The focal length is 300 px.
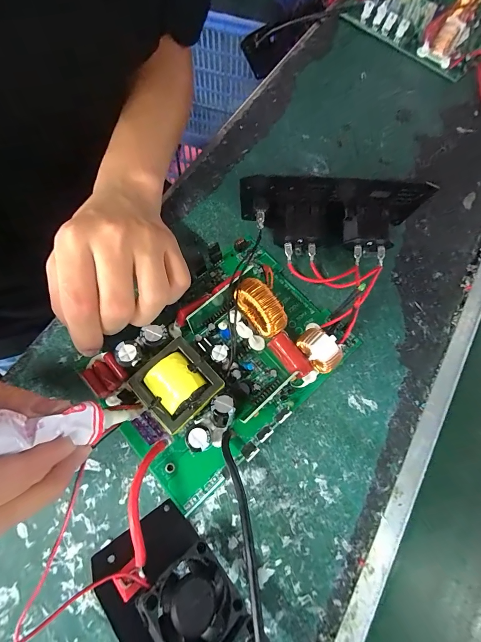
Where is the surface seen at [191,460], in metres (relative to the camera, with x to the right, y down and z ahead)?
(-0.033, 0.092, 0.201)

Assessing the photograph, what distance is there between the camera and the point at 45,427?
0.138 m

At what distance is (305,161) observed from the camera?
0.293 metres

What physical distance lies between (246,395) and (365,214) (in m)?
0.170

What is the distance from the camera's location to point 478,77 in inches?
13.12

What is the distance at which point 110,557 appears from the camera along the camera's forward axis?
0.165 meters

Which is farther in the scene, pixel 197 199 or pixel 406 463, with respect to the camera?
pixel 197 199

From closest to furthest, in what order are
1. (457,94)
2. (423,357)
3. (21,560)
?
(21,560), (423,357), (457,94)

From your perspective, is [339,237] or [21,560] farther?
[339,237]

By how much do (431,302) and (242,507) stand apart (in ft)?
0.694

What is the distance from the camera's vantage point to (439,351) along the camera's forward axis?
0.767 feet

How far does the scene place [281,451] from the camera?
0.207 metres

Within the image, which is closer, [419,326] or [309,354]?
[309,354]

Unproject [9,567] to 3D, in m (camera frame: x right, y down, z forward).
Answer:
(-0.139, 0.148, 0.182)

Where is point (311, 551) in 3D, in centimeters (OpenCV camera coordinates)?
(4.4, 14.3, 18.8)

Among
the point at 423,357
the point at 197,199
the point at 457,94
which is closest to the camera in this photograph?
the point at 423,357

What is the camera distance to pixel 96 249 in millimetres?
174

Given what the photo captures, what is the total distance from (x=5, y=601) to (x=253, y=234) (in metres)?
0.294

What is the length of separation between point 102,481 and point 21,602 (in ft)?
0.240

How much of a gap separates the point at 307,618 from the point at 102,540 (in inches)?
5.16

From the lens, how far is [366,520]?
196 mm

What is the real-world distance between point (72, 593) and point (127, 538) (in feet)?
0.171

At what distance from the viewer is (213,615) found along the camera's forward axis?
6.07 inches
